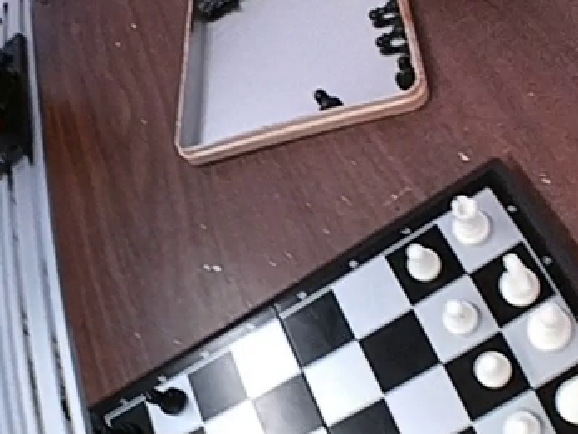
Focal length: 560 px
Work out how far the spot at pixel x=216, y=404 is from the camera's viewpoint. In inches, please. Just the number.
11.4

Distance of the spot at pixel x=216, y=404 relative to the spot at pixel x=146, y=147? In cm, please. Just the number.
21.1

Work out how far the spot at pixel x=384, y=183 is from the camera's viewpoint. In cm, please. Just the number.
31.8

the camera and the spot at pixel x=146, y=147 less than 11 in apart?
No.

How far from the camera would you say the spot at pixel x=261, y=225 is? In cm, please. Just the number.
34.2

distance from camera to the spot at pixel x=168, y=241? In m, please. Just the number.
0.369

